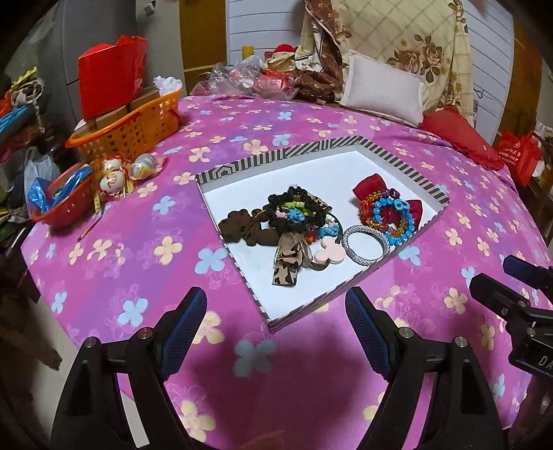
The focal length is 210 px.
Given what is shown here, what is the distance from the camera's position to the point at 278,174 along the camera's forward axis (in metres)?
0.336

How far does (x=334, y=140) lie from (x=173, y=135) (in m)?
0.411

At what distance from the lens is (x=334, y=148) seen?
0.377m

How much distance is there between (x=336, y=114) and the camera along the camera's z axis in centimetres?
59.8

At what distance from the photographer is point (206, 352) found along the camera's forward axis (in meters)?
0.163

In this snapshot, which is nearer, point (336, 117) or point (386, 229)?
point (386, 229)

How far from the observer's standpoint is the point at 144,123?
0.381 meters

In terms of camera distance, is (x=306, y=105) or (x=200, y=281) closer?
(x=200, y=281)

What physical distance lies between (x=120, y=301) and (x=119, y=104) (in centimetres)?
42.0

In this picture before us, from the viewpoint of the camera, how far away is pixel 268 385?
14.6 cm

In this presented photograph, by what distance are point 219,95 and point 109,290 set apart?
82.1 cm

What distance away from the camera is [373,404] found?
127mm

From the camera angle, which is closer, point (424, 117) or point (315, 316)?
point (315, 316)

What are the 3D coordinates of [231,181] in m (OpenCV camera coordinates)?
(-0.070, -0.079, 0.316)

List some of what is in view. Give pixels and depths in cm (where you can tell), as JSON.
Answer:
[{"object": "striped tray", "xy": [322, 173], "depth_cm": 34.3}, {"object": "silver bangle", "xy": [366, 245]}, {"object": "red bow", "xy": [372, 188], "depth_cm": 26.6}, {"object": "pink flowered bedspread", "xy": [138, 249], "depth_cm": 23.6}, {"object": "black scrunchie", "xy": [294, 211], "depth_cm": 23.6}]

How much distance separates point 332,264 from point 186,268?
0.535 ft

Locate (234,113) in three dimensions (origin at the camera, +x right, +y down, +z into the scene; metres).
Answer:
(-0.131, -0.373, 0.583)

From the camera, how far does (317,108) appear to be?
630mm
